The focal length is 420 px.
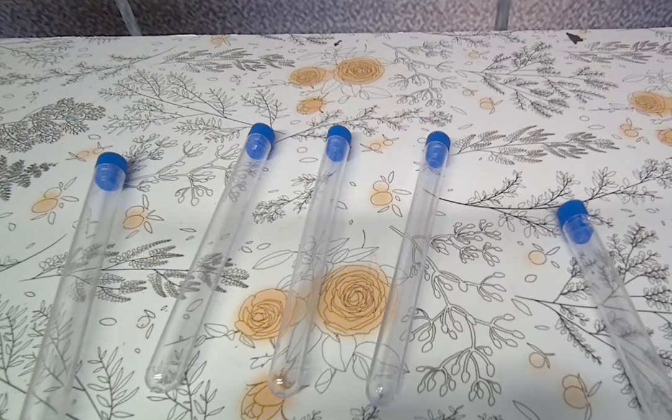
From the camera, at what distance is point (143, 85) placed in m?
0.36

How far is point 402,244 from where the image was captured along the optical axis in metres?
0.22

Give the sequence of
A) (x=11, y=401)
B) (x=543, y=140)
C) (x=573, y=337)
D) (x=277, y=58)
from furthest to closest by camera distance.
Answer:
(x=277, y=58) > (x=543, y=140) > (x=11, y=401) > (x=573, y=337)

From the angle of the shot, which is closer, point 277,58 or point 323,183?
point 323,183

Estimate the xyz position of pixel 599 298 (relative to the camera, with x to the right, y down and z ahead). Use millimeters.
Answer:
(127, 40, 178)

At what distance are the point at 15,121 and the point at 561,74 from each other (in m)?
0.40

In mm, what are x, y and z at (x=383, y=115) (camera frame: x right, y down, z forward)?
(36, -62, 301)

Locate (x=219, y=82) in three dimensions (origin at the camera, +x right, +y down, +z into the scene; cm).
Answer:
(-8.6, -9.1, 35.5)

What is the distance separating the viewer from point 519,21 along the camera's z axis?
0.41m

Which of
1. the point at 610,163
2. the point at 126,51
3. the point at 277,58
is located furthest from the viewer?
the point at 126,51

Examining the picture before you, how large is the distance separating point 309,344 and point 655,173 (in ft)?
0.74

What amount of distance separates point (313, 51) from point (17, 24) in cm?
29.5

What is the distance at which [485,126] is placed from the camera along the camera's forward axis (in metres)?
0.28

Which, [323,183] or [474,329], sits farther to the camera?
[323,183]

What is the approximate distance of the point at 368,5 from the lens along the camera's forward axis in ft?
1.37

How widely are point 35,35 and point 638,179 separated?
1.788ft

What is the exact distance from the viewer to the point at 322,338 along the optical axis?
190 millimetres

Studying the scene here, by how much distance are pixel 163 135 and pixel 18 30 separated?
266 millimetres

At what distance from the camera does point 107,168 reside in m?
0.27

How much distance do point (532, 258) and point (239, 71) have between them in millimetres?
269

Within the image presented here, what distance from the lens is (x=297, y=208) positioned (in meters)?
0.25

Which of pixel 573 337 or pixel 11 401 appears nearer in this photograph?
pixel 573 337

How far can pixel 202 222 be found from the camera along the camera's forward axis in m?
0.25
